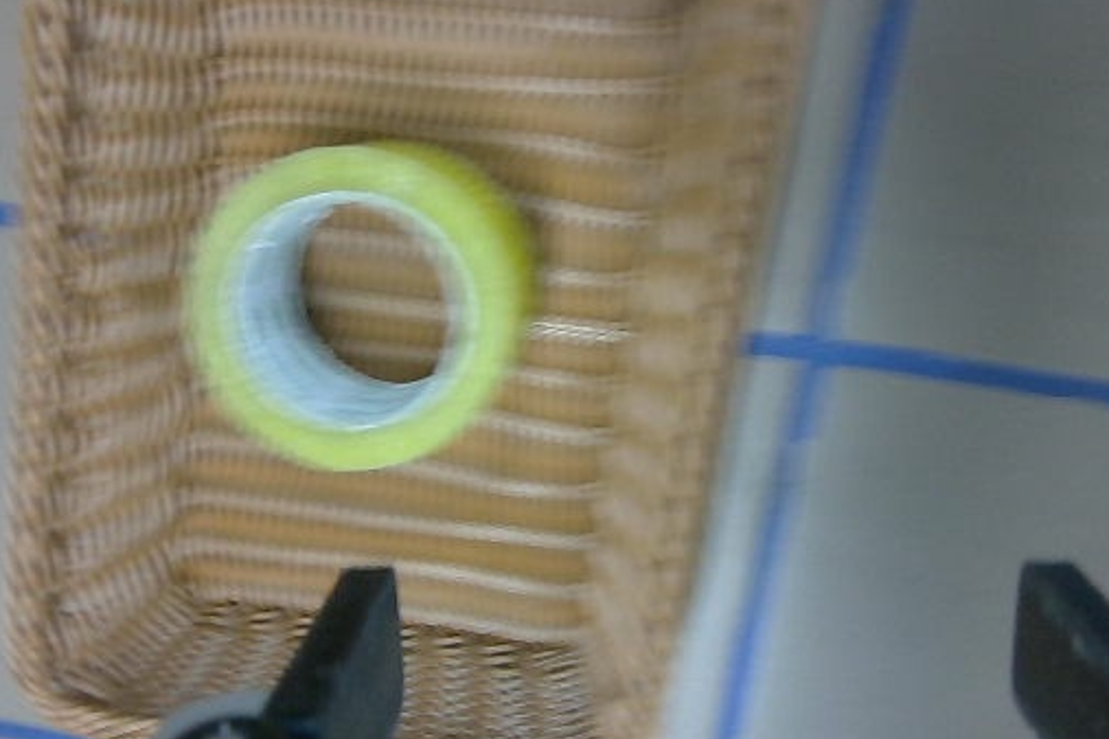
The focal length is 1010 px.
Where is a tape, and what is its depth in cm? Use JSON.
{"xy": [338, 417], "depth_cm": 37.6}
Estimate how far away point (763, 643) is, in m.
0.431
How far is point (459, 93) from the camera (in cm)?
38.6
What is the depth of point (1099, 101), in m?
0.391
